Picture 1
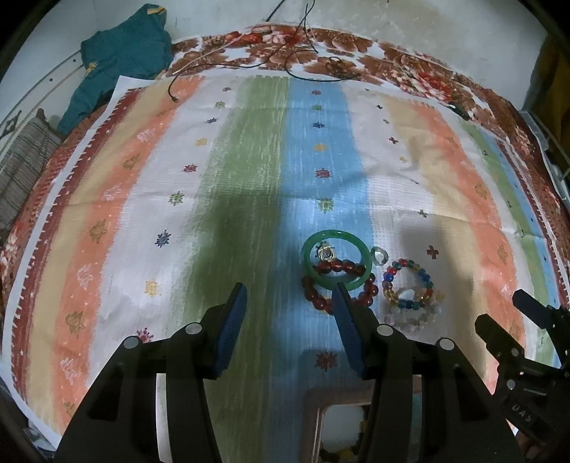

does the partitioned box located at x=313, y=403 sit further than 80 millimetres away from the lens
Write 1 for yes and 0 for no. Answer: 1
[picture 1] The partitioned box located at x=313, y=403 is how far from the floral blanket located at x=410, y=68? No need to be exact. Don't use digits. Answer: eight hundred ninety-eight millimetres
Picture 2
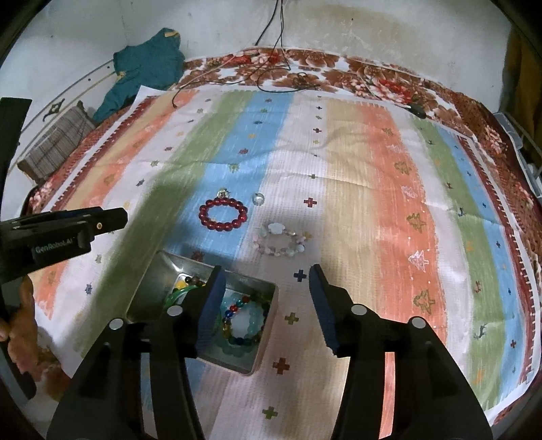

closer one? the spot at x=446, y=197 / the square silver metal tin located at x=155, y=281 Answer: the square silver metal tin located at x=155, y=281
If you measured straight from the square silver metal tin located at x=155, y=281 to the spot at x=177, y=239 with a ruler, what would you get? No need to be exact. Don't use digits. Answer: ninety-two millimetres
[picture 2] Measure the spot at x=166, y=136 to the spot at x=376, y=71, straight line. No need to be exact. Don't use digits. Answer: eight hundred five millimetres
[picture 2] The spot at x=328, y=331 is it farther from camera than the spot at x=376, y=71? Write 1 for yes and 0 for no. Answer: 0
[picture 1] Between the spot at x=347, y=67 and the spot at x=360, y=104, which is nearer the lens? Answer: the spot at x=360, y=104
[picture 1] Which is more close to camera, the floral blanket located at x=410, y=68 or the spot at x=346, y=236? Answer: the spot at x=346, y=236
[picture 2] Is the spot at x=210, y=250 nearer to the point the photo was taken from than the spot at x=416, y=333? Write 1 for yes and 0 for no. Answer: 0
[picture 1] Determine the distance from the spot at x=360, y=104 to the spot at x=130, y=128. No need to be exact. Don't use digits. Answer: four hundred ninety-eight millimetres
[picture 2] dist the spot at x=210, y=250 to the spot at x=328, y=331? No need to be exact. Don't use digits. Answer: two hundred thirty-one millimetres
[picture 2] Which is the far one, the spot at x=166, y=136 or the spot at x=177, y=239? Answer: the spot at x=166, y=136
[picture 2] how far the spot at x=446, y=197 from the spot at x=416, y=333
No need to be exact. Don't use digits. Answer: four hundred nineteen millimetres
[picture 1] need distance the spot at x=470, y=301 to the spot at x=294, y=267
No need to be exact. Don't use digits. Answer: two hundred forty-three millimetres
